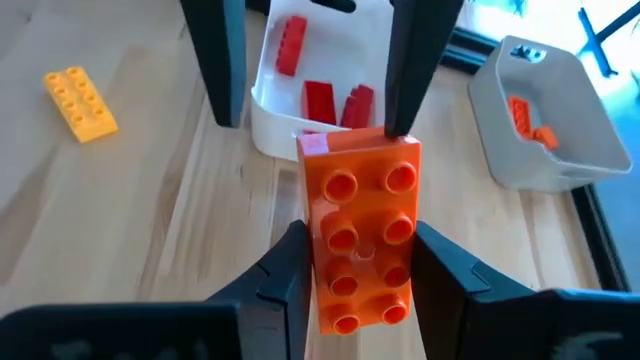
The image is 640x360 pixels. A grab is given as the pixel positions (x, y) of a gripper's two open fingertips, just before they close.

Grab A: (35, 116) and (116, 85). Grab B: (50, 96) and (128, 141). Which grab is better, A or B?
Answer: A

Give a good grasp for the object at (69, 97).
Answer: [[50, 119], [115, 98]]

